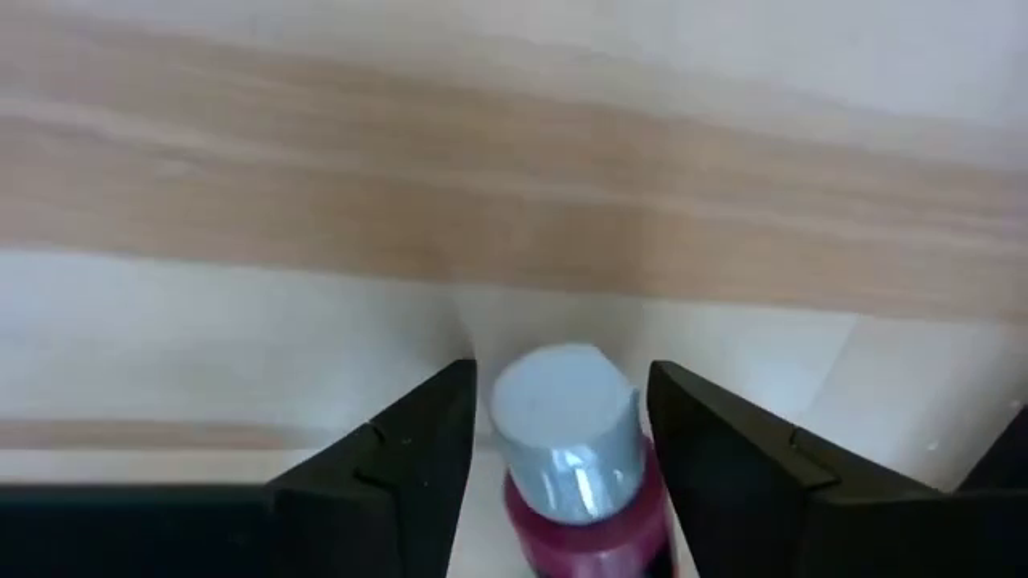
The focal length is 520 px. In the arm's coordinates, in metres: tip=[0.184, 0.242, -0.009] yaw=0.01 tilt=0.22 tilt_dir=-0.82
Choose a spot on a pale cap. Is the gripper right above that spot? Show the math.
Pale cap: at (566, 466)
Spot straight below the gripper: (565, 380)
Gap right in the picture ≈ -0.006 m
Gap up in the picture ≈ 0.004 m
Picture right, in the arm's axes = (cos(yaw), sin(yaw)) = (cos(0.01), sin(0.01)) = (1.000, 0.010)
Picture up, in the arm's axes = (-sin(yaw), cos(yaw)) = (-0.010, 1.000)
Move = gap right × picture right + gap up × picture up = -0.006 × (1.000, 0.010) + 0.004 × (-0.010, 1.000) = (-0.006, 0.004) m
Target = tip + move = (0.184, 0.242) + (-0.006, 0.004) = (0.178, 0.246) m
Distance to move = √((-0.006)² + 0.004²) = 0.007 m
Lined up (within 0.02 m)? 0.007 < 0.02, so yes
